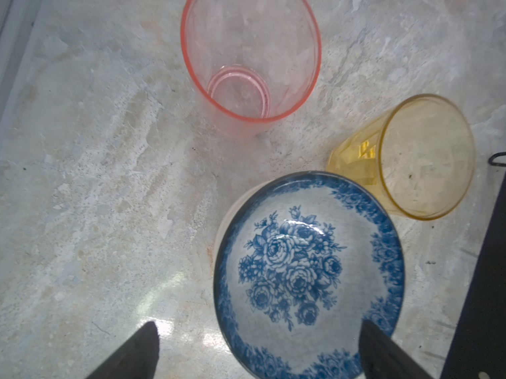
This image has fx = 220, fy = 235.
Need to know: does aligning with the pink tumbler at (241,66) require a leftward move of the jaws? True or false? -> true
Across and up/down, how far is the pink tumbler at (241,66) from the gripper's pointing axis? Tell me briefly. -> You'd move 14 mm left and 102 mm up.
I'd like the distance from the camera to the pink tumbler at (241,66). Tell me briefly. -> It's about 214 mm away.
